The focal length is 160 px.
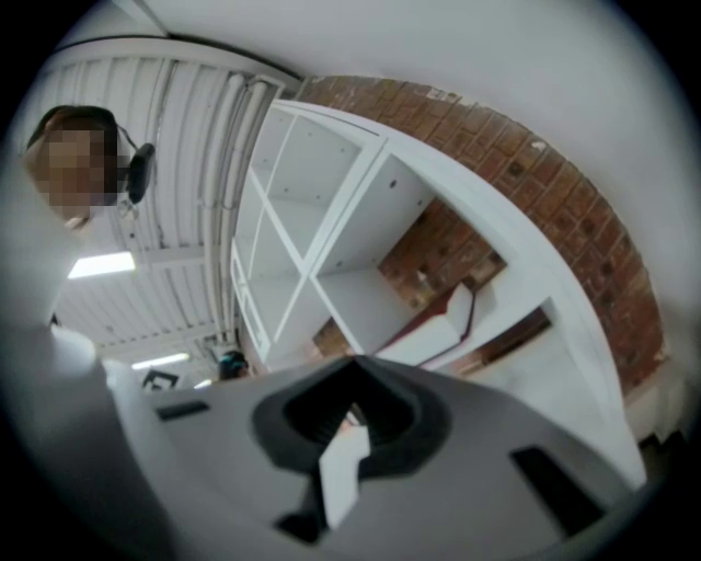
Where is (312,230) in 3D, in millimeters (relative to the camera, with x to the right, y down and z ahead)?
(-115, -134, 444)

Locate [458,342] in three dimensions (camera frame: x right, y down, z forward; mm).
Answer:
(116, 71, 158)

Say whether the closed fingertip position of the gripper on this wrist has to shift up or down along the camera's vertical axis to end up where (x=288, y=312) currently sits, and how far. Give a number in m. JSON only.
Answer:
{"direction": "down", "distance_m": 0.041}

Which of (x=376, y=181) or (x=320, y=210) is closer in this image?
(x=376, y=181)

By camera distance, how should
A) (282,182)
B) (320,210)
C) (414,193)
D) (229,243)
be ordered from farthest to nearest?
1. (229,243)
2. (320,210)
3. (282,182)
4. (414,193)

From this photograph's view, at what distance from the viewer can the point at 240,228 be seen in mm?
769

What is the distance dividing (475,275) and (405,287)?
8.49 inches

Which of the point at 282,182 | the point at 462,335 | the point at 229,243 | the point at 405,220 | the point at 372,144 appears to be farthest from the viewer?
the point at 229,243

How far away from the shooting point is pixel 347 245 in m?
0.304

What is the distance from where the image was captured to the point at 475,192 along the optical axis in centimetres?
12.8

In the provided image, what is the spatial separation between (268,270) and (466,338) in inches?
29.95

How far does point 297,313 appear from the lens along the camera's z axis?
18.31 inches

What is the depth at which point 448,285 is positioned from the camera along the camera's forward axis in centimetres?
43.4

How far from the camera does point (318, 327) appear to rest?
72.1 centimetres

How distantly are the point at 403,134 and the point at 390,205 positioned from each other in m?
0.126

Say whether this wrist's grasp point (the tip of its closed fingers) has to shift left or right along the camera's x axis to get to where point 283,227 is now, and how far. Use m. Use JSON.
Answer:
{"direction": "left", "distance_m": 0.171}

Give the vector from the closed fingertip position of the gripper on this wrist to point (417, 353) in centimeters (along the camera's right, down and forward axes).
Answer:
(8.9, 4.2, 8.4)

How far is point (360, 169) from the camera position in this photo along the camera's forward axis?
0.694 feet

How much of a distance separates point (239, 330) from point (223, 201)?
9.924 feet

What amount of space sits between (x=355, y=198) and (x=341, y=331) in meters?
0.659

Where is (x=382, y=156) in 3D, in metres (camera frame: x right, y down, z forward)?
(0.039, -0.163, 0.188)

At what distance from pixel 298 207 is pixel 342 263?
0.969ft

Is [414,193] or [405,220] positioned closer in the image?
[414,193]

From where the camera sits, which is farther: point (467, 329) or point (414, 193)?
point (414, 193)

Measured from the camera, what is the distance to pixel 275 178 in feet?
1.355

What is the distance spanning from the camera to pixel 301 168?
1.423 ft

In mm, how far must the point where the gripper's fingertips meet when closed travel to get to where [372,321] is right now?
225
